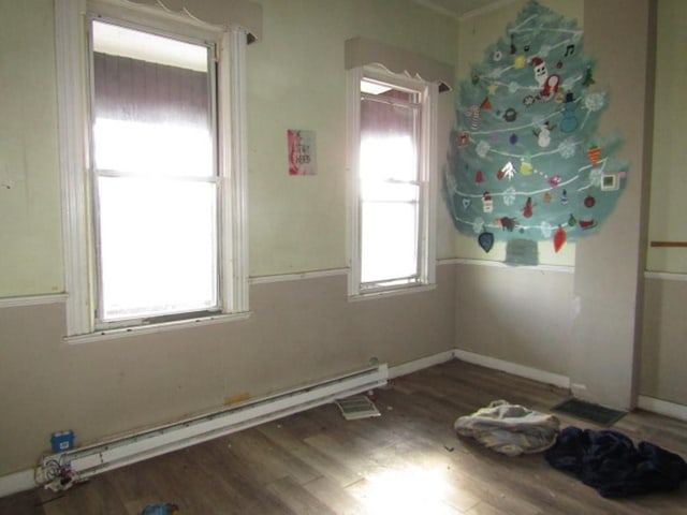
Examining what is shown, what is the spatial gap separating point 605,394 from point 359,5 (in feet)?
10.5

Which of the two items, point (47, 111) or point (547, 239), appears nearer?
point (47, 111)

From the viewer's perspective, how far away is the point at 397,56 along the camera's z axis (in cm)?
356

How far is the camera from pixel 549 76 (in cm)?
355

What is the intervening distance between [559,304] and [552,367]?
1.64ft

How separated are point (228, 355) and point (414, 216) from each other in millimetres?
1961

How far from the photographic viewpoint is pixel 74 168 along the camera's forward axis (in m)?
2.33

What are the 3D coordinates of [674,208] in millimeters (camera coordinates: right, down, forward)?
(2127, -314, 3066)

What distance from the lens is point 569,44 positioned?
342 centimetres

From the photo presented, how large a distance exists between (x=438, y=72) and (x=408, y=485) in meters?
3.09

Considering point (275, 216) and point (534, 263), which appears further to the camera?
point (534, 263)

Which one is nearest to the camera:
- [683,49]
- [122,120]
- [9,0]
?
[9,0]

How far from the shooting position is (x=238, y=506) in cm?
216

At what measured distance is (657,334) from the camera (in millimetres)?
3170

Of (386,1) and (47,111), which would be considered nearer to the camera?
(47,111)

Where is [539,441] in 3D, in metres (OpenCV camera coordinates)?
(1.10, 1.03, 2.68)

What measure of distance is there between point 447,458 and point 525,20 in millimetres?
3222

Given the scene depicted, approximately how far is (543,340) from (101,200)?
10.6 ft

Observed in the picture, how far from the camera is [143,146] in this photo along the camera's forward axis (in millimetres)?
2590

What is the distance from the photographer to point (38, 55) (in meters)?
2.22

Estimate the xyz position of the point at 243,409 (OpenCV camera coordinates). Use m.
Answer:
(-0.61, 0.92, 2.88)

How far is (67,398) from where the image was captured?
2.36 meters

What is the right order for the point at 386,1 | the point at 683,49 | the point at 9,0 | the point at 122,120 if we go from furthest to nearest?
the point at 386,1 → the point at 683,49 → the point at 122,120 → the point at 9,0
